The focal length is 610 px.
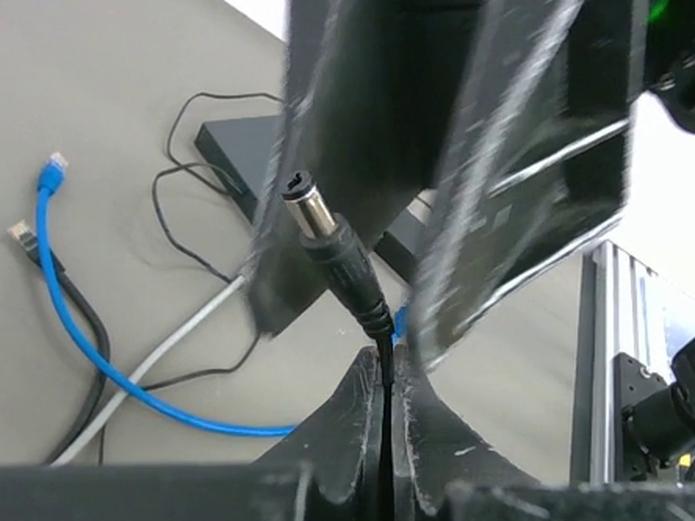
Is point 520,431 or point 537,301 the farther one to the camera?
point 537,301

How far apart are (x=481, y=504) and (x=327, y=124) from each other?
4.38 inches

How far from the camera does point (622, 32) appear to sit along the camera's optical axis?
127 millimetres

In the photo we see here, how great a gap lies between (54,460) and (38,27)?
0.397 metres

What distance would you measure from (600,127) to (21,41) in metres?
0.543

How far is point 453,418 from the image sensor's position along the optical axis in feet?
0.317

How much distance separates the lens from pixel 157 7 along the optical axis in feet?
2.179

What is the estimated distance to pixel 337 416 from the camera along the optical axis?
3.84 inches

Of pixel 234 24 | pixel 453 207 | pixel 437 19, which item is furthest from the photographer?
pixel 234 24

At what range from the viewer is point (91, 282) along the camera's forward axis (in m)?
0.426

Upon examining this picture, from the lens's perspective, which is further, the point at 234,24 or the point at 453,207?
the point at 234,24

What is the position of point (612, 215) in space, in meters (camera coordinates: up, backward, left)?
(0.011, -0.144, -0.064)

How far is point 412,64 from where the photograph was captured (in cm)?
16.1

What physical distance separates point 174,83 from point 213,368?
1.003 feet

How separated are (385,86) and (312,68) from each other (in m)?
0.028

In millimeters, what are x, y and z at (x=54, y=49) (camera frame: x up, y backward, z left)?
(183, -550, 254)

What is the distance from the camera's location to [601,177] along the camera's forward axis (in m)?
0.143

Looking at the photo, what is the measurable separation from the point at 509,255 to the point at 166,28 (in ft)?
2.002

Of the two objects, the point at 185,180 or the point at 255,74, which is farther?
the point at 255,74

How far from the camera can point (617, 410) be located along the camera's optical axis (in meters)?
0.591

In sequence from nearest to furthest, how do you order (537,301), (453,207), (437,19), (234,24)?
(453,207) → (437,19) → (537,301) → (234,24)

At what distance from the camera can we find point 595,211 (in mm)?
144

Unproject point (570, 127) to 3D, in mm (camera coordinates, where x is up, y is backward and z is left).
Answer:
(30, -137, -51)
